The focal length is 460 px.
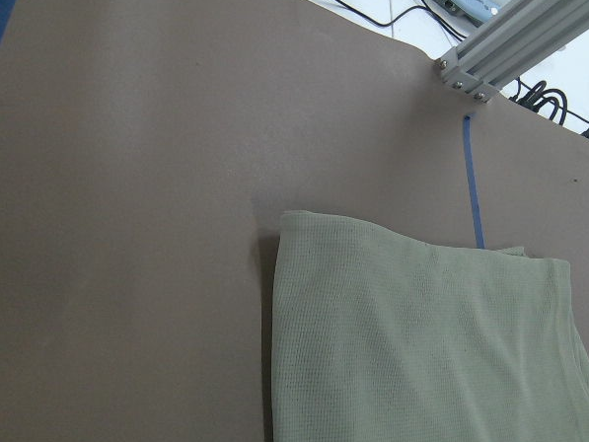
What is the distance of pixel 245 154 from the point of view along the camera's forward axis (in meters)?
0.33

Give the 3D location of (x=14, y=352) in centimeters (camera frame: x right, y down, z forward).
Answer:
(-13.4, 6.3, 22.0)

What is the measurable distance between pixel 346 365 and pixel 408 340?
6.0 centimetres

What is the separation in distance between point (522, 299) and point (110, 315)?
35.2 cm

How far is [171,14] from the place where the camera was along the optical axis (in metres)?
0.34

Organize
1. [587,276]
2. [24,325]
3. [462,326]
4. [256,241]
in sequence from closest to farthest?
[24,325] → [256,241] → [462,326] → [587,276]

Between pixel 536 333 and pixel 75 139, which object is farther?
pixel 536 333

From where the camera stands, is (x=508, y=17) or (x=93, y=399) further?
(x=508, y=17)

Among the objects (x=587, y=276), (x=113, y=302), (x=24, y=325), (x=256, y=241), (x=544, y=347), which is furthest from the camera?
(x=587, y=276)

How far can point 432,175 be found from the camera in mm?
418

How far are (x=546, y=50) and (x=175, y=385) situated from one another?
0.42 m

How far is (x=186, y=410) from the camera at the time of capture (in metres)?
0.25

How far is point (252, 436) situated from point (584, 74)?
1002 mm

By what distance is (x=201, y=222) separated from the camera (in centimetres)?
29.1

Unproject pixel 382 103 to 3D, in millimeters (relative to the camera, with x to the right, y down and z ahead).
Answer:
(80, -107, 419)

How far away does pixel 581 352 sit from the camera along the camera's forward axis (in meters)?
0.43

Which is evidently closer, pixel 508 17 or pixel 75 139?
pixel 75 139

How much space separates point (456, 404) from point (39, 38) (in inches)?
14.67

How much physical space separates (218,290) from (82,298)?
76 mm

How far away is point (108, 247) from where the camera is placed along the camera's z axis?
0.26 metres

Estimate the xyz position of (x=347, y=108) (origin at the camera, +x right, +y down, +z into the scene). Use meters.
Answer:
(0.046, -0.097, 0.394)

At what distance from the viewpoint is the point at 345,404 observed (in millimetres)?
292

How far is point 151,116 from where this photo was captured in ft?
0.98
